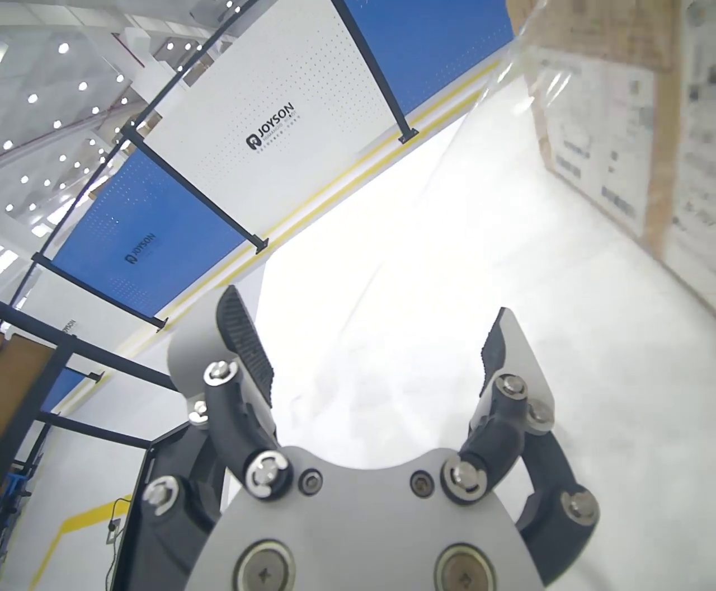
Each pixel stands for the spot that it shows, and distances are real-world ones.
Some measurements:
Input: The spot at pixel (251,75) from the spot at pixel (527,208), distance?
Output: 2.00 metres
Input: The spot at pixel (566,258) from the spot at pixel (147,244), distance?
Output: 2.79 metres
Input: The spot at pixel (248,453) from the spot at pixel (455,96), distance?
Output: 2.39 metres
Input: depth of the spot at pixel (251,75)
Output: 1.54 metres
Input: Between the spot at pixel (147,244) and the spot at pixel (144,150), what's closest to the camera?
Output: the spot at pixel (144,150)
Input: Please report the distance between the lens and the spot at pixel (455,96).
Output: 1.84 metres
